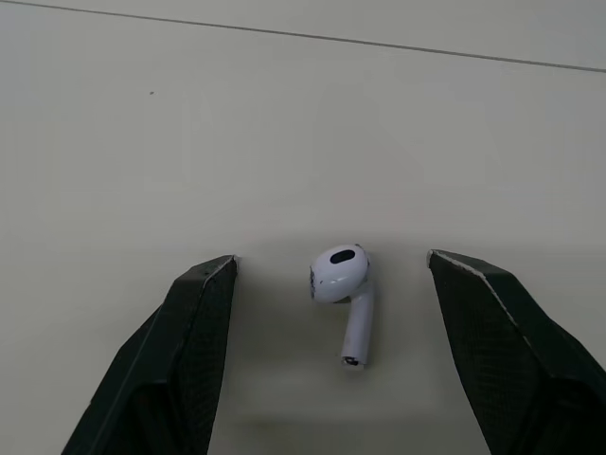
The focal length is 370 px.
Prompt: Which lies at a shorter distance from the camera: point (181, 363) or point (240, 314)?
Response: point (181, 363)

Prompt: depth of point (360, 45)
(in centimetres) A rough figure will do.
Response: 15

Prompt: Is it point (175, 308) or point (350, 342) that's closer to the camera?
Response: point (175, 308)

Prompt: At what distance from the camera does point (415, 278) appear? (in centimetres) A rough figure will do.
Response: 10

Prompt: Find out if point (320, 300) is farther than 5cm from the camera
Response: Yes.

